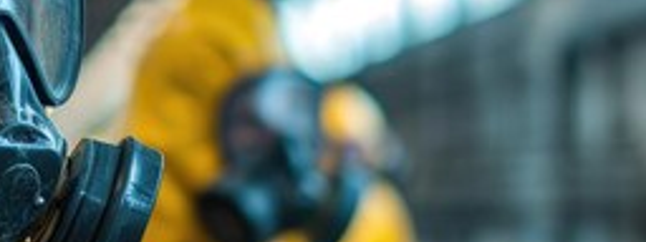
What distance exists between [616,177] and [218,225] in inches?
327

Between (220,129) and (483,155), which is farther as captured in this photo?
(483,155)

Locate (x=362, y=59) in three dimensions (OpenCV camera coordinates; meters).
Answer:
(0.49, -0.79, 22.37)

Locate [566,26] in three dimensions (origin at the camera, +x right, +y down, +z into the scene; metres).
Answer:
(1.79, -0.70, 13.10)

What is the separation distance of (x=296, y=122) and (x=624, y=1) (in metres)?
7.89

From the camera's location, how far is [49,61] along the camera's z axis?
1820mm

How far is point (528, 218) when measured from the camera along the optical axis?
14129 millimetres

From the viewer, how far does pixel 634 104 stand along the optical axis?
39.0 feet

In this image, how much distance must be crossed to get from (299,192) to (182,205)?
0.27 metres

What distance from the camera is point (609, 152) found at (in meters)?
12.3

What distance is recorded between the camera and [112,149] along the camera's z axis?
6.25 ft

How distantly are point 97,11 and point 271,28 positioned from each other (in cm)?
2215

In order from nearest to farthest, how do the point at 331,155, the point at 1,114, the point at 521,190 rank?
the point at 1,114 < the point at 331,155 < the point at 521,190

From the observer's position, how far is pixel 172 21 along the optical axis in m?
4.23

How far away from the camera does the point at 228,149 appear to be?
4.07 meters

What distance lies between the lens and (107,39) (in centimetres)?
2869

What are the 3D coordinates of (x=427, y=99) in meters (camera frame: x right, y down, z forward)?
(1.11, -0.23, 18.83)

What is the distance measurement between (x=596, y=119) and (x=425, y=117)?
6.26 meters

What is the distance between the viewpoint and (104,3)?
24897mm

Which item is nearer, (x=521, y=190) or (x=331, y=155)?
(x=331, y=155)

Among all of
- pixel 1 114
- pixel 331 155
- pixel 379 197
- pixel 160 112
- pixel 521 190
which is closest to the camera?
pixel 1 114

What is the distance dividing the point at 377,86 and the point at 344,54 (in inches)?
85.7

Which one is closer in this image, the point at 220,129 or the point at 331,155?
the point at 220,129
